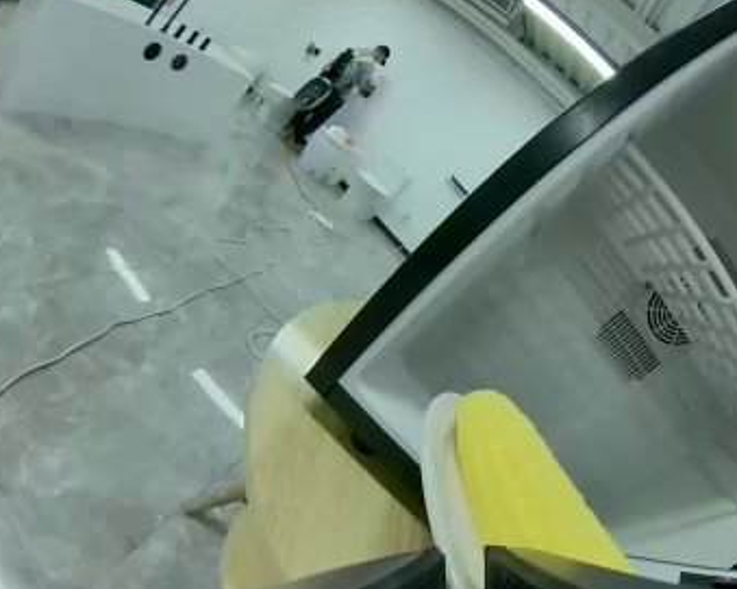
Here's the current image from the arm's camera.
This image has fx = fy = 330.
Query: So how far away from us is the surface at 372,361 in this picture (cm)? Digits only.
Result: 23.0
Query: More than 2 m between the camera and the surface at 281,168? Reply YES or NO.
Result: YES.
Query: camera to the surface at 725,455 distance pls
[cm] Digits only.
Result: 20.6
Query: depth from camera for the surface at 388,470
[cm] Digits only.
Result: 25.6
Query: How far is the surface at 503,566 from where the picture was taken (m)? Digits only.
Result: 0.070
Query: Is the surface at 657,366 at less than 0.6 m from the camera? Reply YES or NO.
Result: YES.
